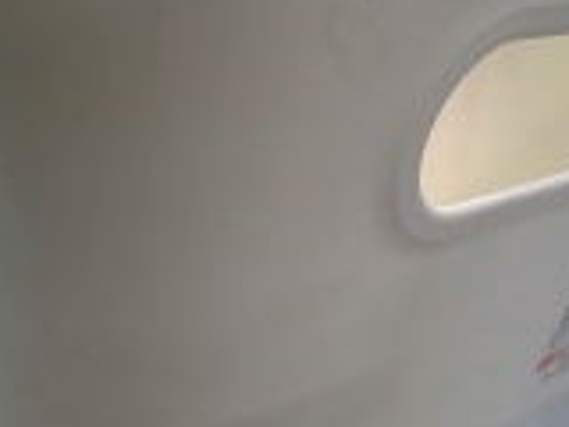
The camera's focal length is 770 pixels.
Is point (x=311, y=275) or point (x=133, y=72) the nearer one? Answer: point (x=133, y=72)
Estimate how far point (x=133, y=72) lies from point (x=464, y=393) in the physical scene. Report lengths in inches. Number only. Answer: 4.9
I want to know how far point (x=115, y=336) is from the camera. Report lengths in inches. Number only. Answer: 4.4
